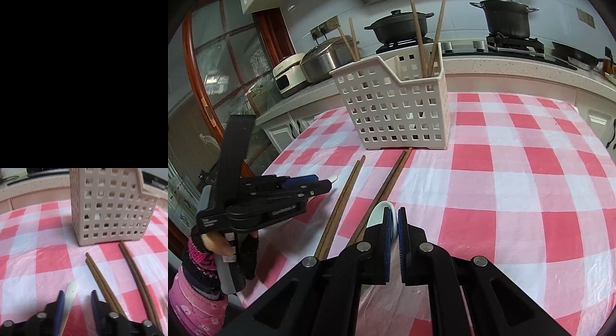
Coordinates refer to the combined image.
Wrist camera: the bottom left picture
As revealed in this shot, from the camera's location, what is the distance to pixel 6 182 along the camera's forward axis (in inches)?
17.93

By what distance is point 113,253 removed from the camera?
0.643ft

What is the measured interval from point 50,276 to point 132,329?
0.420 ft

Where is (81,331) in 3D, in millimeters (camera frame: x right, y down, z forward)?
(-2, 89, 105)

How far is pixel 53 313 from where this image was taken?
7.6 centimetres

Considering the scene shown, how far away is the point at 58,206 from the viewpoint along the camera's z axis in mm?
337

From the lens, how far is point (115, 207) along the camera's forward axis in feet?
0.526

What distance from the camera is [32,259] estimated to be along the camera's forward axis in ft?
0.587

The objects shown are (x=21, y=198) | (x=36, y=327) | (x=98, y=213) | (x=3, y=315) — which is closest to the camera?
(x=36, y=327)

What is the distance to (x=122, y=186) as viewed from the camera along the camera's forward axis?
135 mm

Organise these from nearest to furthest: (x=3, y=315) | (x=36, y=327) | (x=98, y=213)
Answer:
(x=36, y=327)
(x=3, y=315)
(x=98, y=213)

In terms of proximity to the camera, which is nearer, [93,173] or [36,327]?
[36,327]

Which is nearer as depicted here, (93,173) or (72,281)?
(93,173)

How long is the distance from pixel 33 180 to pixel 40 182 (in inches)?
1.26

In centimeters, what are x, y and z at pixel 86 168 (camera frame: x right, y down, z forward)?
(0.5, -10.1, 11.0)

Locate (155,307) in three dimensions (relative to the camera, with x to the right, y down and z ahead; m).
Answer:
(0.105, 0.075, 0.125)

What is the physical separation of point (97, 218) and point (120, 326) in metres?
0.147

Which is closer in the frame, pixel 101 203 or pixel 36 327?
pixel 36 327

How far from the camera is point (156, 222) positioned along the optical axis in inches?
12.64

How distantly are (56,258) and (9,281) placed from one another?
0.287ft

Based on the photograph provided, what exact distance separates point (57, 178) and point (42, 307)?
364 millimetres

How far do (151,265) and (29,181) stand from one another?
0.409m

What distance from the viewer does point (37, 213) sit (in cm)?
30.7
